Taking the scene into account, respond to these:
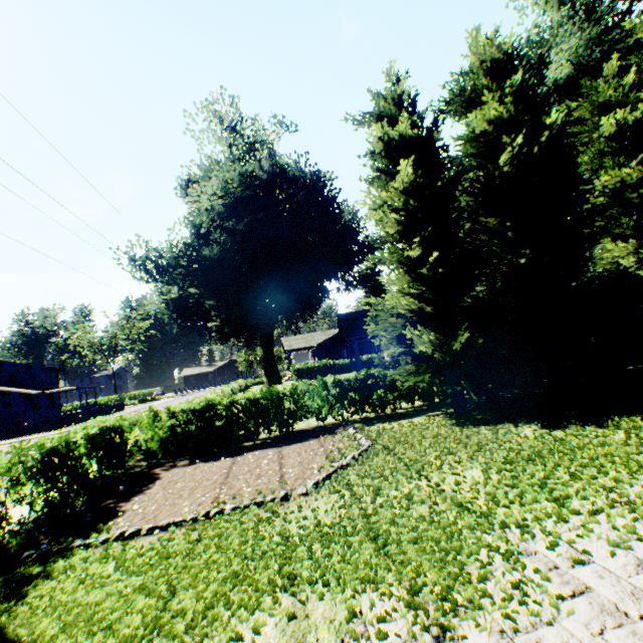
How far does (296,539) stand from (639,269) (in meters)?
15.1

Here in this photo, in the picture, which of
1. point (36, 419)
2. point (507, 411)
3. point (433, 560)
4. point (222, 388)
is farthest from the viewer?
point (36, 419)

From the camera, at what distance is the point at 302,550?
4.50m

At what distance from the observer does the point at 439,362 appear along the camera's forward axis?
10.2m

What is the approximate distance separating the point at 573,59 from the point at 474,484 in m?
26.4

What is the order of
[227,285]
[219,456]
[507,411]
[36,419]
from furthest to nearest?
[36,419], [227,285], [219,456], [507,411]

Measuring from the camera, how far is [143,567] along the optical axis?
474 cm

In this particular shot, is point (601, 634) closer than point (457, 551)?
Yes

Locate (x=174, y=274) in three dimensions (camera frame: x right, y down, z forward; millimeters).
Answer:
(-11188, -3551, 24438)

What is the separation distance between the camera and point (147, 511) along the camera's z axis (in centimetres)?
694

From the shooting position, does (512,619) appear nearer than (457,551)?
Yes

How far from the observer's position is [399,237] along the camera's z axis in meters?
11.2

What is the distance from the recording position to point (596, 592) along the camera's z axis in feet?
9.91

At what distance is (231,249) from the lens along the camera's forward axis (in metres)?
23.6

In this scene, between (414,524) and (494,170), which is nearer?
(414,524)

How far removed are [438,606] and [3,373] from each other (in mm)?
60833

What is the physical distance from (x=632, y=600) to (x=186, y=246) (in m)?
26.6

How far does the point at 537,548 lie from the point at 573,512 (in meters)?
0.94

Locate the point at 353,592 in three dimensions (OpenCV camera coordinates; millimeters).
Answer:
(351, 3005, 3568)

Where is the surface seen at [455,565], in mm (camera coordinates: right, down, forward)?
(1508, 2740, 3615)

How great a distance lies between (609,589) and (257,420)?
1005 cm

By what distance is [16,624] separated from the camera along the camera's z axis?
3932mm

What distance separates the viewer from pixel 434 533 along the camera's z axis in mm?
4305
